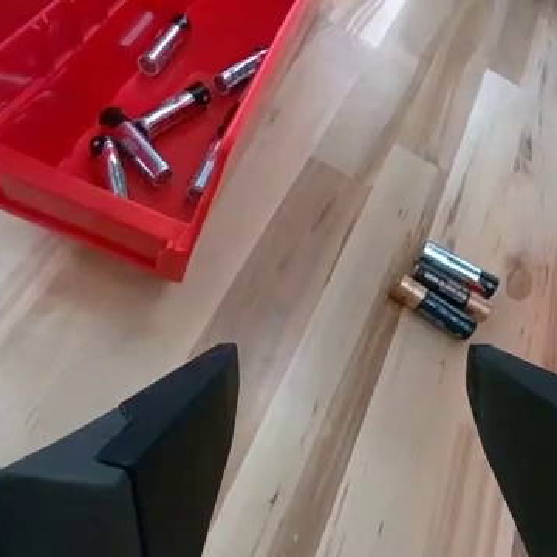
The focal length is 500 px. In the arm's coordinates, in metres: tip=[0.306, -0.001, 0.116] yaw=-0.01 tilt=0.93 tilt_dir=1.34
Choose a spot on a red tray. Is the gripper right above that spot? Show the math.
Red tray: pixel (30, 56)
Where the gripper would land: (252, 476)
Gap right in the image ≈ -0.115 m
Gap up in the image ≈ 0.144 m
Image right, in the arm's axes = (cos(yaw), sin(yaw)) = (cos(-0.01), sin(-0.01)) = (1.000, -0.010)
Image up, in the arm's axes = (-sin(yaw), cos(yaw)) = (0.010, 1.000)
Move = gap right × image right + gap up × image up = -0.115 × (1.000, -0.010) + 0.144 × (0.010, 1.000) = (-0.114, 0.145) m
Target = tip + move = (0.306, -0.001) + (-0.114, 0.145) = (0.192, 0.144) m
Distance to move = √((-0.114)² + 0.145²) = 0.184 m
Lined up (within 0.02 m)? 0.184 ≥ 0.02, so no
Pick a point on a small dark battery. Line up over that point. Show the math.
Small dark battery: pixel (409, 293)
Where the gripper would land: (252, 476)
Gap right in the image ≈ 0.078 m
Gap up in the image ≈ 0.098 m
Image right, in the arm's axes = (cos(yaw), sin(yaw)) = (cos(-0.01), sin(-0.01)) = (1.000, -0.010)
Image up, in the arm's axes = (-sin(yaw), cos(yaw)) = (0.010, 1.000)
Move = gap right × image right + gap up × image up = 0.078 × (1.000, -0.010) + 0.098 × (0.010, 1.000) = (0.079, 0.097) m
Target = tip + move = (0.306, -0.001) + (0.079, 0.097) = (0.385, 0.096) m
Distance to move = √(0.079² + 0.097²) = 0.125 m
Lined up before the move (within 0.02 m)? 0.125 ≥ 0.02, so no
